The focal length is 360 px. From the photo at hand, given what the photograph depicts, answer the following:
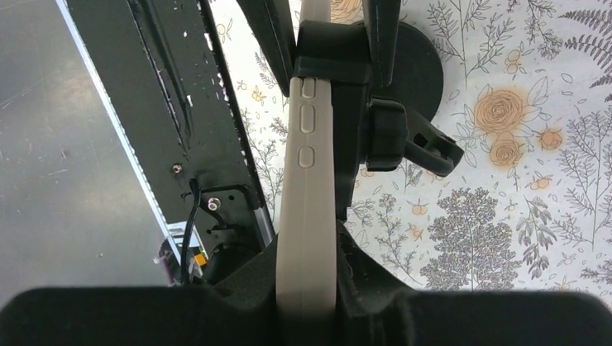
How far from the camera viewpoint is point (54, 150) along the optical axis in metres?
0.395

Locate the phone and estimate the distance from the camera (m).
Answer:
(306, 191), 0.081 m

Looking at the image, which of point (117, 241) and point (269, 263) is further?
point (117, 241)

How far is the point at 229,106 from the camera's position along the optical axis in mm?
345

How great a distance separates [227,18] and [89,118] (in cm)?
18.2

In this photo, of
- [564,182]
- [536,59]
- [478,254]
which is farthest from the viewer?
[478,254]

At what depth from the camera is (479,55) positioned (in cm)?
29.3

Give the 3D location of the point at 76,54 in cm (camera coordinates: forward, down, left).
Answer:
(34.0, -11.1, 21.5)

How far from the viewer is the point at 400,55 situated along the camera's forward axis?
0.289 metres

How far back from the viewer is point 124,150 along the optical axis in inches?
15.03

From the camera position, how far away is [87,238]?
448mm

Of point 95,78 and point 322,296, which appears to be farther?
point 95,78

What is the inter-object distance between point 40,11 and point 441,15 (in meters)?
0.349

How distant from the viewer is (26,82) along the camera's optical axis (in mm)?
361

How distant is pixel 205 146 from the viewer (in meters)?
0.366

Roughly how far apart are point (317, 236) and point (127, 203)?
397mm

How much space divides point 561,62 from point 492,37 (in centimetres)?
6.2

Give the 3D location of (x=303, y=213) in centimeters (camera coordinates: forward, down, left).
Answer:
(7.8, 0.9, 0.0)
